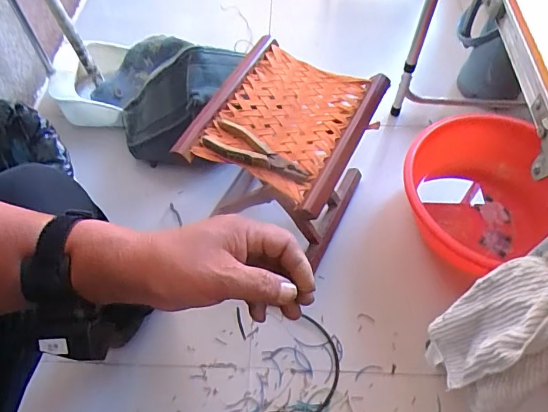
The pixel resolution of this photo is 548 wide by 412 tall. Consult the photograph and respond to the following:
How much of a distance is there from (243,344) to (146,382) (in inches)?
7.19

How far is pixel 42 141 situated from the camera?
754 mm

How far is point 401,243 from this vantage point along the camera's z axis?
931 mm

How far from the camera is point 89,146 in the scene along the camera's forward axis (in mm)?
1106

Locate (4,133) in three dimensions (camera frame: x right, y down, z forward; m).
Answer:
(-0.475, -0.128, 0.776)

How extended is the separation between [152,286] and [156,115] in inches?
27.31

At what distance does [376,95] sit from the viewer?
28.99 inches

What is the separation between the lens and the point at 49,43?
118.0 centimetres

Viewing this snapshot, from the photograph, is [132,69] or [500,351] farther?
[132,69]

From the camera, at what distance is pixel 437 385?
0.775 metres

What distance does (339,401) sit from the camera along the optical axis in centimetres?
76.1

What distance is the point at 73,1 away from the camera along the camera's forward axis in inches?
55.29

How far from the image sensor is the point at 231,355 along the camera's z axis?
80.8cm

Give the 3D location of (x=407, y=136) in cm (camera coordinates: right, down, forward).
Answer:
(34.5, -17.9, 113.6)

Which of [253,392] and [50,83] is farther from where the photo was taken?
[50,83]

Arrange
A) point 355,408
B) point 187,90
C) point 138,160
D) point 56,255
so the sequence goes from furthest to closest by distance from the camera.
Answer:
point 138,160
point 187,90
point 355,408
point 56,255

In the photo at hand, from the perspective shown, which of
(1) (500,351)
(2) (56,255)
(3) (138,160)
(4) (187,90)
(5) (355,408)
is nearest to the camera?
(2) (56,255)

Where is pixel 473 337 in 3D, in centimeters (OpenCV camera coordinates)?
(24.3, 16.0, 53.6)

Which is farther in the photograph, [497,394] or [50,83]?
[50,83]

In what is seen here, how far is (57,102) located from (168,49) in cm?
29.5

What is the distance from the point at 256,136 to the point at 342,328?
39.8 centimetres

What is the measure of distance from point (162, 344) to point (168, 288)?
550 millimetres

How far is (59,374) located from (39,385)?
34 mm
